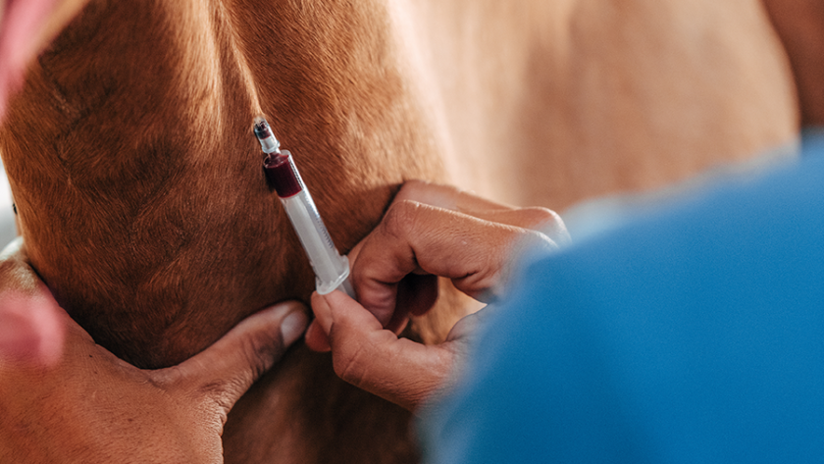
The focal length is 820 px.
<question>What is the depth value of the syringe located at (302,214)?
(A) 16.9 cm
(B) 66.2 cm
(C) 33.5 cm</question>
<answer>(C) 33.5 cm</answer>
